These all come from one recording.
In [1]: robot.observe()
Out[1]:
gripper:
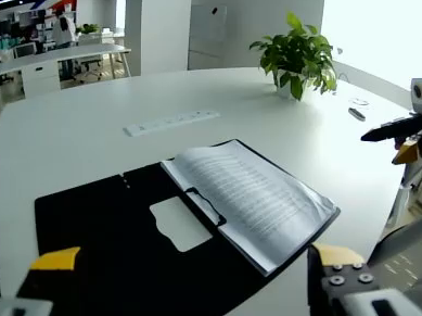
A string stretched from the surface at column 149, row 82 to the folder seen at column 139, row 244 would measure 850 millimetres.
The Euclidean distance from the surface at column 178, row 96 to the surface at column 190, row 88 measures 131 millimetres.
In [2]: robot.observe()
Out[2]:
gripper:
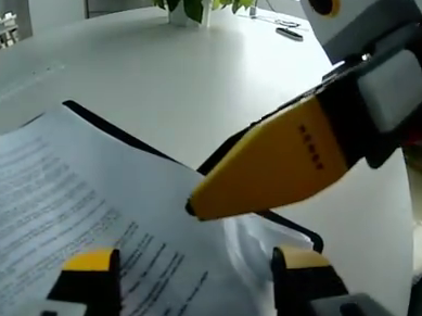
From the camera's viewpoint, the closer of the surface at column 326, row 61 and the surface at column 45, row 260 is the surface at column 45, row 260.
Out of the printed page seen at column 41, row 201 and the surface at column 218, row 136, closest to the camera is the printed page seen at column 41, row 201.
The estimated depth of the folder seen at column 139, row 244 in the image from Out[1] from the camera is 301 millimetres.
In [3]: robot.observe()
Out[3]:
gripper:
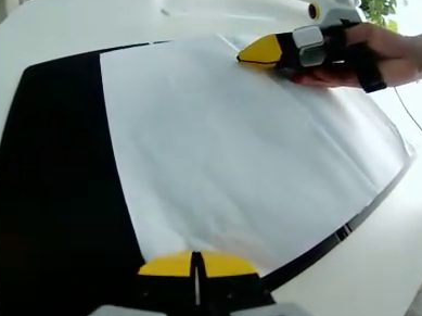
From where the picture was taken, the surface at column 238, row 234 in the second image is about 131 millimetres away.
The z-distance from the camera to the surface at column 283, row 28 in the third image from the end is 2395 millimetres.
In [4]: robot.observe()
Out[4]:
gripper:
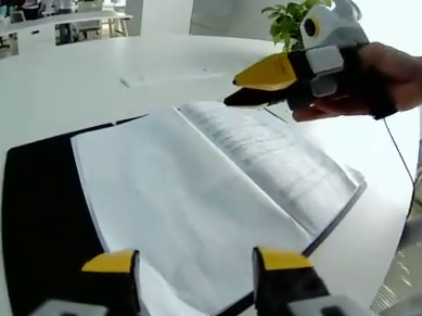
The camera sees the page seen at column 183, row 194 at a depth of 251 millimetres.
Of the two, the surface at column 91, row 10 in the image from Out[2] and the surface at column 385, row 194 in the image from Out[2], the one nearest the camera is the surface at column 385, row 194 in the image from Out[2].
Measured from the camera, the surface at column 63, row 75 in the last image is 480 millimetres away.
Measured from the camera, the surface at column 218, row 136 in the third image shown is 186 millimetres away.
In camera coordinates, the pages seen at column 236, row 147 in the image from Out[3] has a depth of 182 millimetres.
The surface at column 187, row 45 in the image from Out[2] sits 450 millimetres from the camera.
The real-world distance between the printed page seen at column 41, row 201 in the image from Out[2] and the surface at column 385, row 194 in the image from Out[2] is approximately 304 millimetres.
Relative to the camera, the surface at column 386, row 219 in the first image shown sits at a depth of 364 millimetres.
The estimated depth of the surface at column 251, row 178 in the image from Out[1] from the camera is 439 millimetres.
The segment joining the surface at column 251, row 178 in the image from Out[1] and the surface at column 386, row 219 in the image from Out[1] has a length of 317 millimetres.
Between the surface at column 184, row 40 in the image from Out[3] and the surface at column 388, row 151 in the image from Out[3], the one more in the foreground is the surface at column 388, row 151 in the image from Out[3].
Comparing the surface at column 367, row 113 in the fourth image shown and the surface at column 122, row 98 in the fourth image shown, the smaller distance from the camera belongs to the surface at column 367, row 113 in the fourth image shown.
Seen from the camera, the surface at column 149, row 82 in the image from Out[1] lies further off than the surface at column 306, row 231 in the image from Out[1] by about 654 millimetres.
